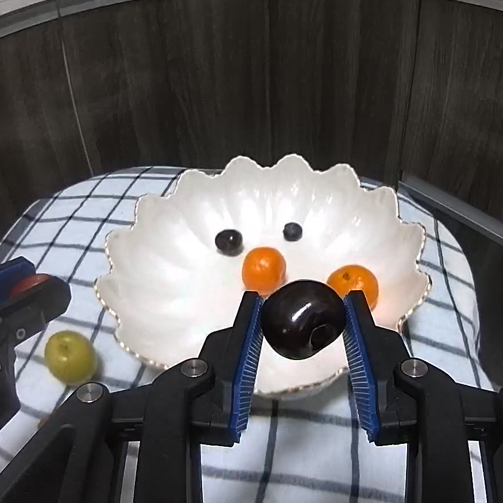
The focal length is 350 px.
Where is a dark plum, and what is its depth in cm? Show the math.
Location: (304, 318)
Endpoints: (267, 341), (337, 294)
Span in pixels = √((337 − 267)² + (341 − 294)²) = 84 px
Real span ≈ 2.7 cm
Distance from the camera = focal length × real span / span in pixels = 350 × 2.7 / 84 = 11.3 cm
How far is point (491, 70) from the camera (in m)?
0.411
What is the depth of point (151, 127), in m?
0.661
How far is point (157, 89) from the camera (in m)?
0.631
